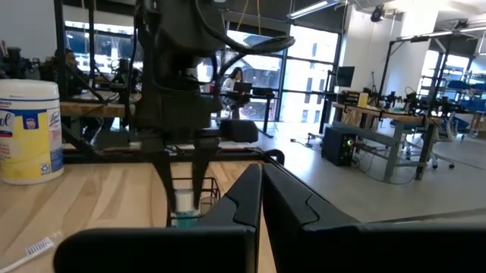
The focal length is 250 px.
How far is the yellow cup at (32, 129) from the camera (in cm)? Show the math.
True span ≈ 21.7 cm
Edge pixels: (32, 80), (32, 183)
Span in the image = 183 - 80 = 103 px
Depth = focal length × true span / span in the image = 250 × 21.7 / 103 = 52.7 cm
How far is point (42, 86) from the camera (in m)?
0.51
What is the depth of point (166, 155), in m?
0.28
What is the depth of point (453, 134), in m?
3.57
